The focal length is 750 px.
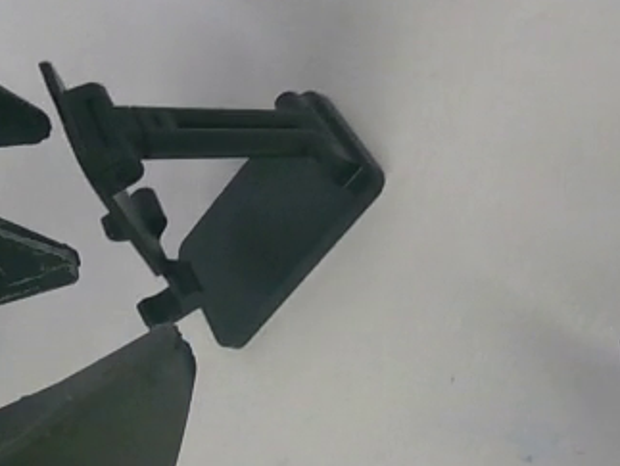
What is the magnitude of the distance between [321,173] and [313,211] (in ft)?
0.058

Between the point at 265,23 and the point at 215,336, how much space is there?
167 millimetres

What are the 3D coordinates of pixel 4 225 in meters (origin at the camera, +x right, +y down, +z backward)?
(-0.093, -0.002, -0.245)

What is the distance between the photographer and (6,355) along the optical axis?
20.03 inches

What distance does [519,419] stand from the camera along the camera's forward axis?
255 millimetres

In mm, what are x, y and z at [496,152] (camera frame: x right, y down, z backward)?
(73, -32, -288)

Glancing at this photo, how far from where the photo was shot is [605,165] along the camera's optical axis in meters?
0.255

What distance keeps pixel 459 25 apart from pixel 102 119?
0.149 metres

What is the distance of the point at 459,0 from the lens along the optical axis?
12.57 inches

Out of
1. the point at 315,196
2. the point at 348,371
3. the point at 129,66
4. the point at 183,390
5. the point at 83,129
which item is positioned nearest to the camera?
the point at 183,390

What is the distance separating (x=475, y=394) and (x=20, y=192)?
1.276 ft

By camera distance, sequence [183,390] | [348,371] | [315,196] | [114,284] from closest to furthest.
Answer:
[183,390]
[348,371]
[315,196]
[114,284]

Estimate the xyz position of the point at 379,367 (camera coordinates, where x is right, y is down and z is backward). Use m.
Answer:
(0.029, 0.055, -0.303)

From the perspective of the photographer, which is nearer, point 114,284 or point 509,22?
point 509,22

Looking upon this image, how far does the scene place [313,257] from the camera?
337 mm

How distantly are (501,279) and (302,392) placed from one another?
0.106 m

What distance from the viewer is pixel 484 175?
0.289 m

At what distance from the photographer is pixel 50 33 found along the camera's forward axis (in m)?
0.577

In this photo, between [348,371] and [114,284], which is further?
[114,284]

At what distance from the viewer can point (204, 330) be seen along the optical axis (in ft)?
1.251

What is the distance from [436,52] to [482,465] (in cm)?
17.3

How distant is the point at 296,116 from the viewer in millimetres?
333
